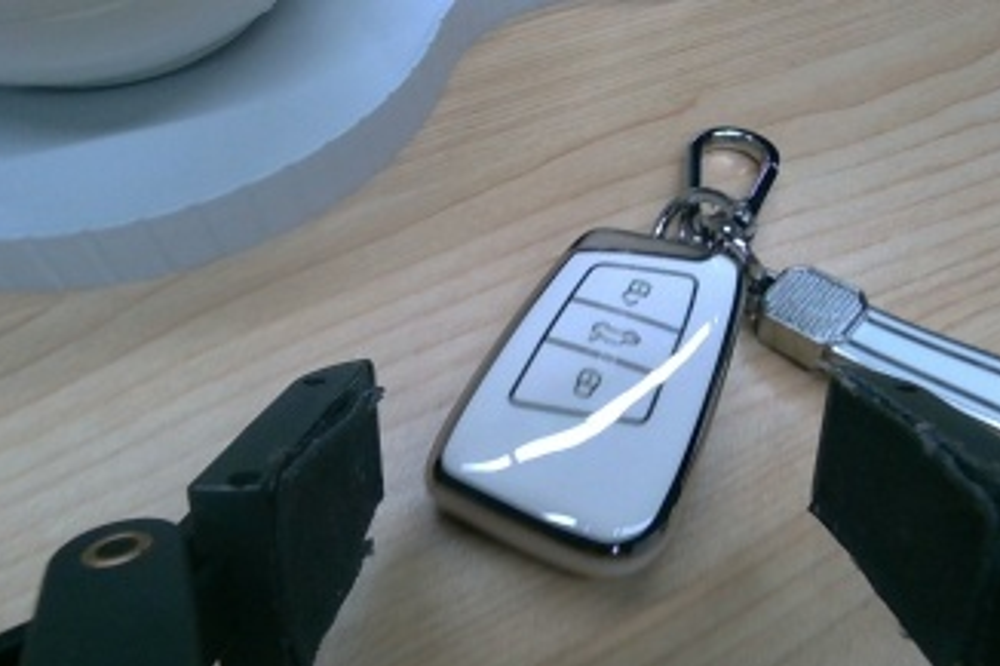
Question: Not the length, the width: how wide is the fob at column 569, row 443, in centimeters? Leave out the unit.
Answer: 4

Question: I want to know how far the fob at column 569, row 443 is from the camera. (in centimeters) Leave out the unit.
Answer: 11

